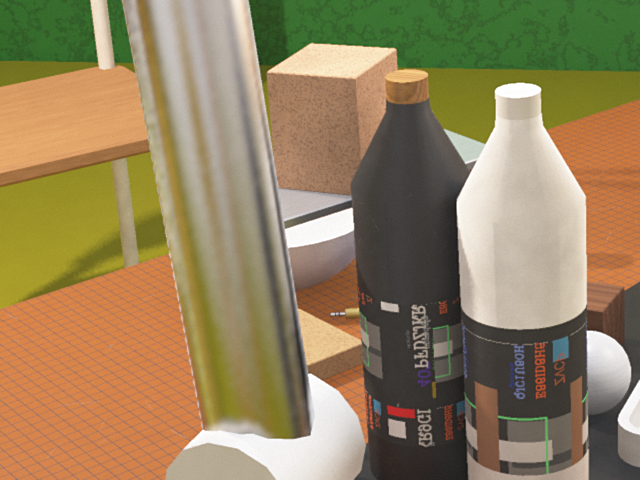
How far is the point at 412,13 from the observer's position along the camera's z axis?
170.11 inches

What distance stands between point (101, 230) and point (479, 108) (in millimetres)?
1060

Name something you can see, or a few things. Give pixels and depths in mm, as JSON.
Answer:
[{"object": "bottle", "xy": [523, 302], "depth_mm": 1119}]

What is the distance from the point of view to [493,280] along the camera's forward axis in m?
1.120

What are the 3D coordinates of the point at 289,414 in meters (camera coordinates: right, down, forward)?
(-0.019, 0.111, 1.053)

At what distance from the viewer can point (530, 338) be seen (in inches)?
44.44

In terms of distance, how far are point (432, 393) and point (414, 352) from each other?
36 mm

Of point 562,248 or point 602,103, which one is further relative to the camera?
point 602,103

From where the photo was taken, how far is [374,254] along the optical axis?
1.173m

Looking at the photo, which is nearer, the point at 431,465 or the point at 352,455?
the point at 352,455

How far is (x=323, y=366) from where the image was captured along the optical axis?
1.410 m

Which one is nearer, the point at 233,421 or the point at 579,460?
the point at 233,421

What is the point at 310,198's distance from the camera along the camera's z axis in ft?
4.050

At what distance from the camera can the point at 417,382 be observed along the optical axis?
1.199m

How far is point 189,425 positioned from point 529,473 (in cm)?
31.7

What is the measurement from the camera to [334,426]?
3.588ft

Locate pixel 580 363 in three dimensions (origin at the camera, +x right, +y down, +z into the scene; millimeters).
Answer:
(182, 86, 1157)

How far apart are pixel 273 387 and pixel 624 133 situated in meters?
0.999
